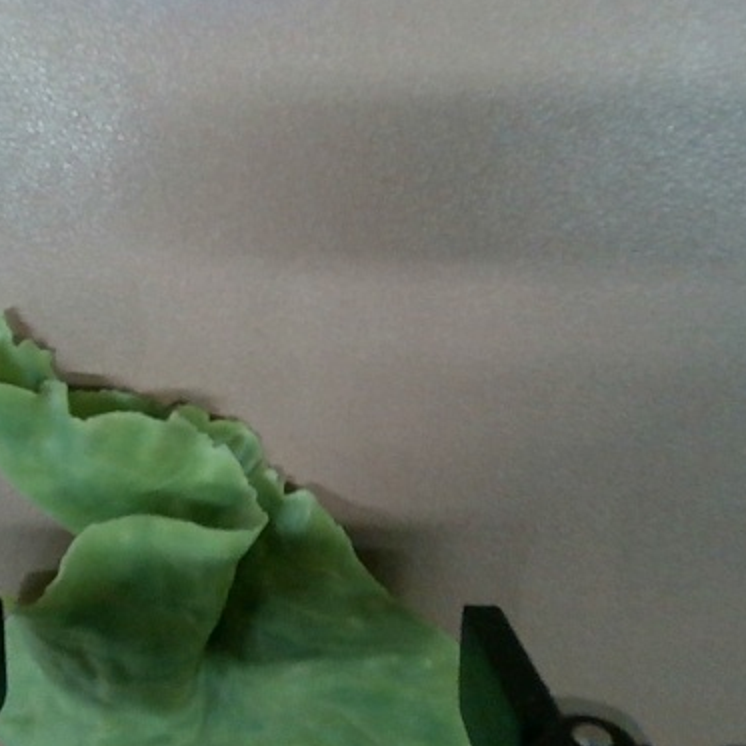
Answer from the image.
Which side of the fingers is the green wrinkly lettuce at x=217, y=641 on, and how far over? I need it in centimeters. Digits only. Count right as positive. -0.3
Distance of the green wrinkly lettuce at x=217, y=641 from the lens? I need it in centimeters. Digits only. 15.7
